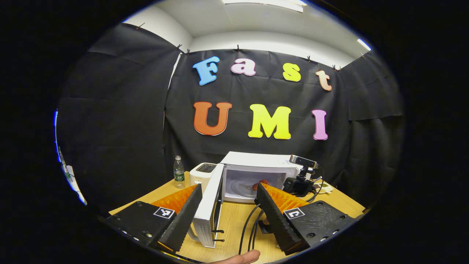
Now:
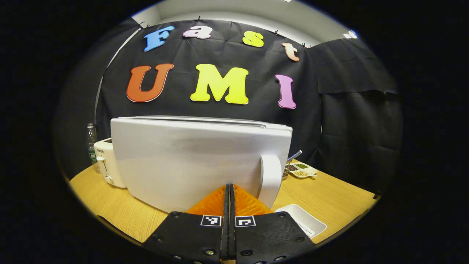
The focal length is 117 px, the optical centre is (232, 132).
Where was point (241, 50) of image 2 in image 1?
[283, 87]
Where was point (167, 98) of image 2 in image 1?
[229, 133]
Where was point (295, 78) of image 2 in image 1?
[329, 109]
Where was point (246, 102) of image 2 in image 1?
[289, 137]
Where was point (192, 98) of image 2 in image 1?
[249, 135]
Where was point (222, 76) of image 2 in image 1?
[271, 115]
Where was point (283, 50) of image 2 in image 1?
[317, 81]
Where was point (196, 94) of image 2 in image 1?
[252, 131]
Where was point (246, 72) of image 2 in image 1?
[289, 110]
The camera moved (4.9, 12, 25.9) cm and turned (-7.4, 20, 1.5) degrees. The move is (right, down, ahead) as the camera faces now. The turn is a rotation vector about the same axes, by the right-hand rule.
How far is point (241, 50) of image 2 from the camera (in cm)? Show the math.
Same point in image 1: (283, 87)
Lens distortion: too large to triangulate
Depth ~ 64.6 cm
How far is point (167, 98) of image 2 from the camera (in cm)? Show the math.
Same point in image 1: (229, 133)
Lens distortion: too large to triangulate
Depth ~ 56.4 cm
